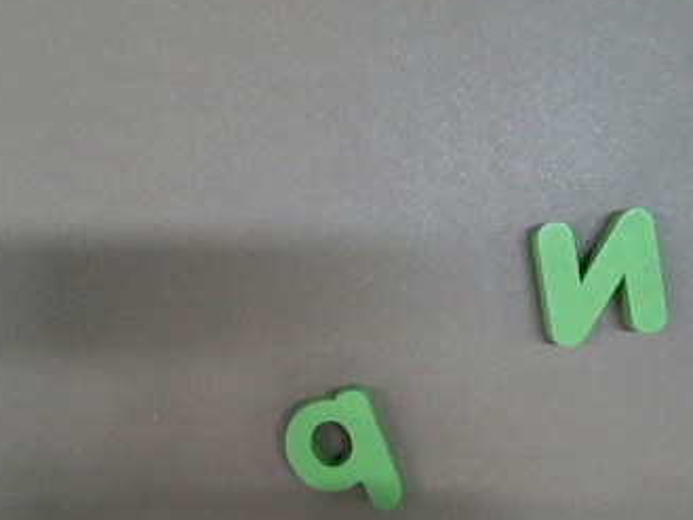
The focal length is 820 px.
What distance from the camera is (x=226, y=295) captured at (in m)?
0.209

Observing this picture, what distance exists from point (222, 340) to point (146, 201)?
0.040 m

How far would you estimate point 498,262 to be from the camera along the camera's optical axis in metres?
0.208

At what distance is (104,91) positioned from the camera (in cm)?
20.6

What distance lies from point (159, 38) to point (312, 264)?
0.069m

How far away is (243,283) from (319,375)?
3.1 centimetres

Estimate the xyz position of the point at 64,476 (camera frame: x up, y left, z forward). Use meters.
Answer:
(-0.057, 0.074, 0.211)

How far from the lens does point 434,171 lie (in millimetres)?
207

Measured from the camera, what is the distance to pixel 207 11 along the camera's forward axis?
0.673ft

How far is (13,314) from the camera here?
8.22 inches

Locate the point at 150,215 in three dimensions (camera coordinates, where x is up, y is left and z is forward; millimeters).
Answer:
(11, 50, 208)

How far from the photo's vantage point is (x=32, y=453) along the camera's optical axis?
0.691ft

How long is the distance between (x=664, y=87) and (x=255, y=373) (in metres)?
0.127

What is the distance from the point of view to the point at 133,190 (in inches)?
8.16

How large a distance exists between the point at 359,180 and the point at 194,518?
0.098m

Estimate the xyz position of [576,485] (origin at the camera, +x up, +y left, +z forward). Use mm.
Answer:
(-59, -60, 211)

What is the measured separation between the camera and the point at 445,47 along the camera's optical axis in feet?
0.675
